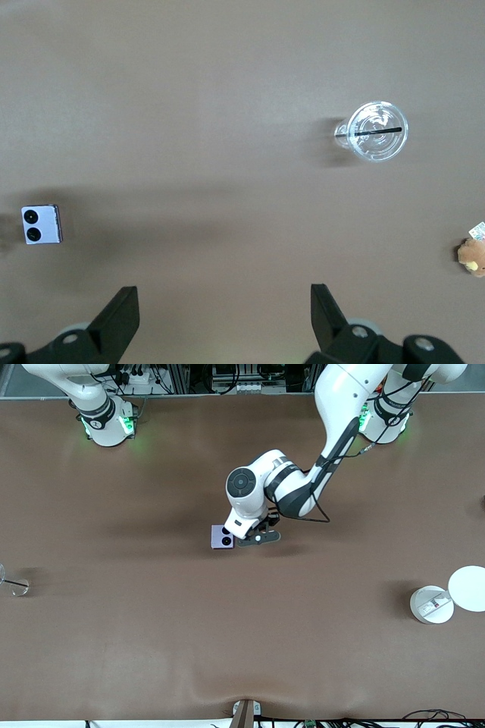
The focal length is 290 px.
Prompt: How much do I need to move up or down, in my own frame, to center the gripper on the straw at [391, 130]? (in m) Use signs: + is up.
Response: +0.106

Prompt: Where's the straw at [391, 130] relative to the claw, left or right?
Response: right

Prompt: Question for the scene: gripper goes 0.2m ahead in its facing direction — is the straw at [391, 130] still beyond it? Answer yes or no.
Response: yes

